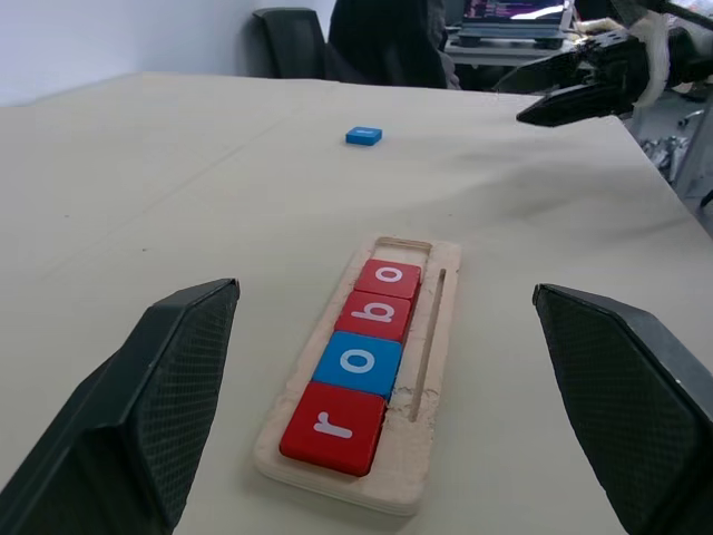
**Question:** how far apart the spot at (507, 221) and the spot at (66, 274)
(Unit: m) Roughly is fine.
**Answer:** 0.29 m

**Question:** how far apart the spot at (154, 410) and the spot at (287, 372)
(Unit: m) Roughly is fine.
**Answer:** 0.13 m

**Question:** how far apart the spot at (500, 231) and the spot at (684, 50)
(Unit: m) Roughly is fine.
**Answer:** 0.19 m

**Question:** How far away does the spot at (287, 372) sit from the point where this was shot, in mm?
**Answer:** 192 mm

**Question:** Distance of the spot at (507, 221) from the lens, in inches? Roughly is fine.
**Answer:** 13 in

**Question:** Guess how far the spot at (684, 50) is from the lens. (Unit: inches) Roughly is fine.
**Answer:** 13 in

